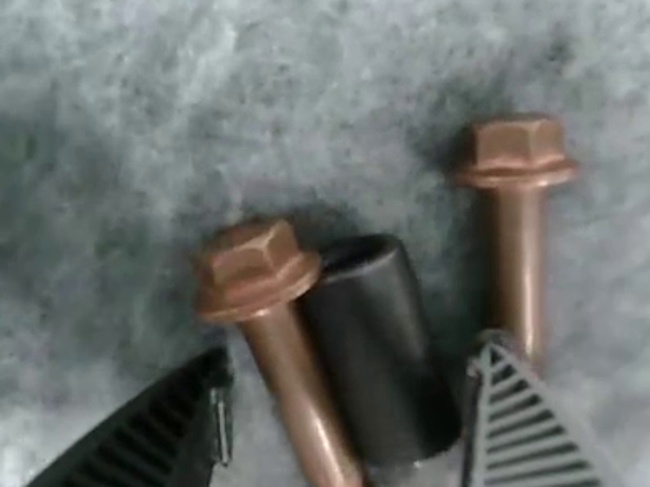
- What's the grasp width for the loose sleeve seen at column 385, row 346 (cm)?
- 1.7 centimeters
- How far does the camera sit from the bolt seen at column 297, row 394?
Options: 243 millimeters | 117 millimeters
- 117 millimeters
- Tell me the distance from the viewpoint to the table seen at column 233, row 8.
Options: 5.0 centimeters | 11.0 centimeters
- 11.0 centimeters
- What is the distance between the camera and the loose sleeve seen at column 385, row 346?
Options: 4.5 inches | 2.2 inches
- 4.5 inches
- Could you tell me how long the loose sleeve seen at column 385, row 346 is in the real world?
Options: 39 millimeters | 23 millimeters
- 39 millimeters
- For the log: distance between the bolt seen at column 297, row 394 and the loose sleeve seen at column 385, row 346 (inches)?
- 0.6 inches
